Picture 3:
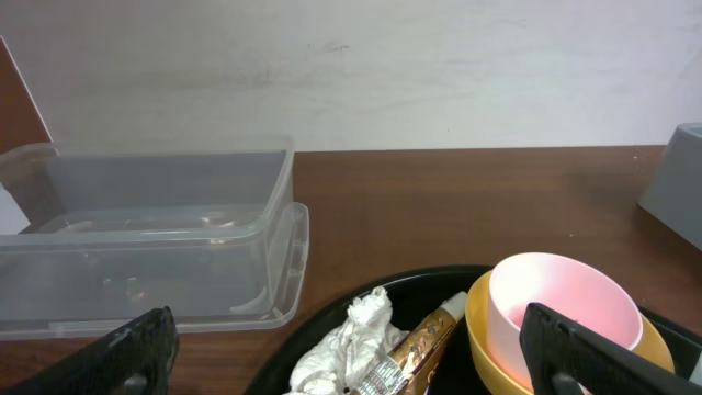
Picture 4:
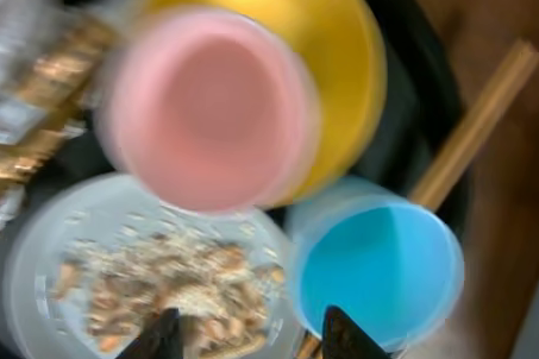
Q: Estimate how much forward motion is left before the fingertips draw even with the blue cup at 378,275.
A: about 107 mm
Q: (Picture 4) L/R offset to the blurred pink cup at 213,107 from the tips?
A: left 23 mm
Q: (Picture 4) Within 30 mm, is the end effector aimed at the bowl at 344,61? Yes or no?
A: no
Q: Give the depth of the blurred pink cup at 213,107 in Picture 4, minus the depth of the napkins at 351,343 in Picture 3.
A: -45 mm
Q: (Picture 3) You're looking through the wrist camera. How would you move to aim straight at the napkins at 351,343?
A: right 0 mm, down 137 mm
